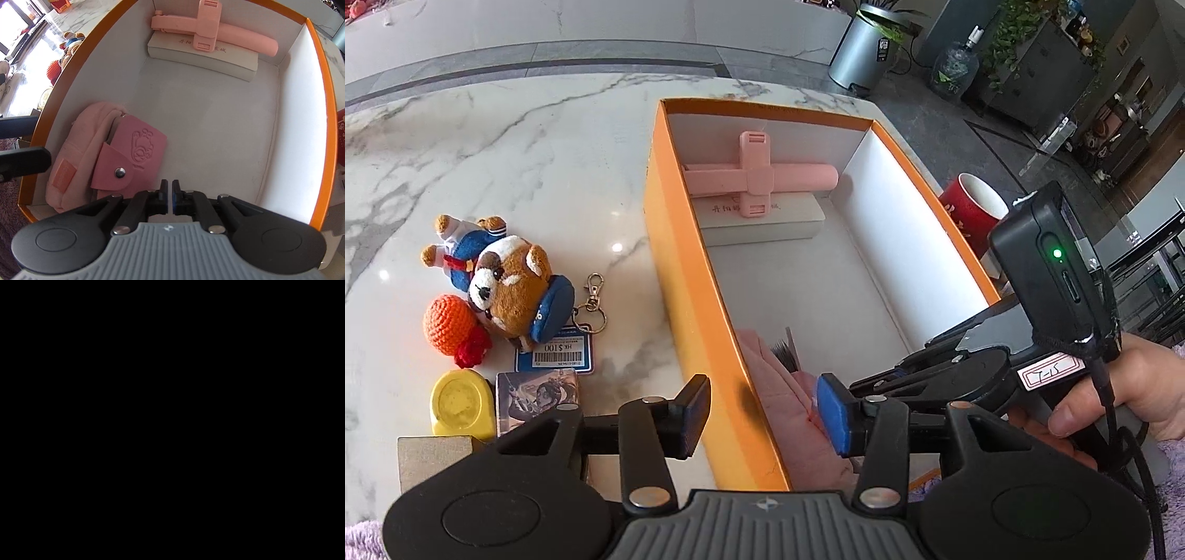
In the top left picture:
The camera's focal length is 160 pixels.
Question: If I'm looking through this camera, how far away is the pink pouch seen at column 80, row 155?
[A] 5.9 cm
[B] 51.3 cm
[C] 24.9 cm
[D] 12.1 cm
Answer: D

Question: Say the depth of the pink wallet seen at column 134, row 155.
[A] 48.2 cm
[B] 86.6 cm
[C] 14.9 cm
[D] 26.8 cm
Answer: C

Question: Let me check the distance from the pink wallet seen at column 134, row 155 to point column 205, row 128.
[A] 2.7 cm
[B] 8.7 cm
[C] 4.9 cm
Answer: B

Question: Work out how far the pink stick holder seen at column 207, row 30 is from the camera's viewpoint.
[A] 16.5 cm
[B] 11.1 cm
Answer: A

